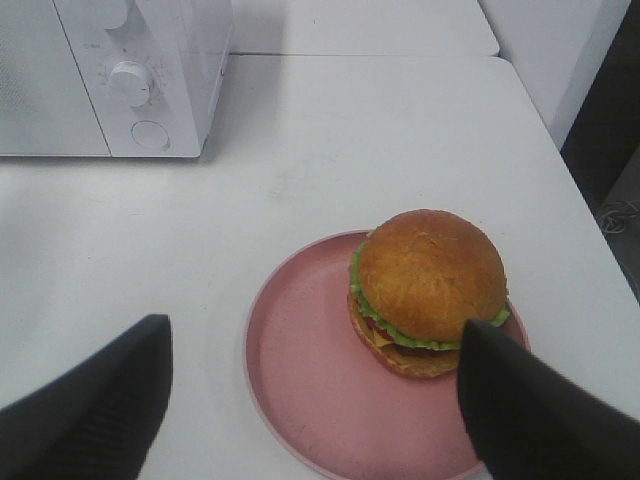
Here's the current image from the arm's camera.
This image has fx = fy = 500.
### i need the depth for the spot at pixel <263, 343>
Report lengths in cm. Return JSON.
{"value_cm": 38.1}

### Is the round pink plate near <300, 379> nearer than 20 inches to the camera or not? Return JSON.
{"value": true}

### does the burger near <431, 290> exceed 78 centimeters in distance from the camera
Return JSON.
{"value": false}

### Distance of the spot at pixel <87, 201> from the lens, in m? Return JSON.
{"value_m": 0.501}

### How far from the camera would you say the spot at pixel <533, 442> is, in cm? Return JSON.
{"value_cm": 8.9}

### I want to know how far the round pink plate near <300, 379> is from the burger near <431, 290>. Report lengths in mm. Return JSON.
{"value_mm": 120}

